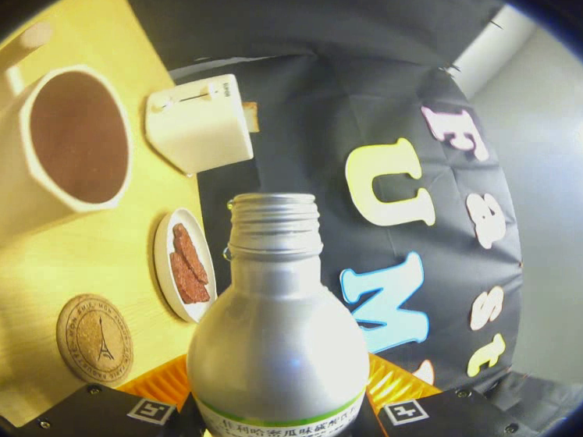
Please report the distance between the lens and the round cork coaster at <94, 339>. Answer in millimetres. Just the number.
144
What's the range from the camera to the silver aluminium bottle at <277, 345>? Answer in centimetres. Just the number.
6.5
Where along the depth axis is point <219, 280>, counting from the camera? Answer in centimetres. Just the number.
63.7
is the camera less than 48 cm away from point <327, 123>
no
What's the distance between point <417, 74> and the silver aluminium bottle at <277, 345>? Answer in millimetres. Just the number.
1354
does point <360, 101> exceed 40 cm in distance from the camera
yes
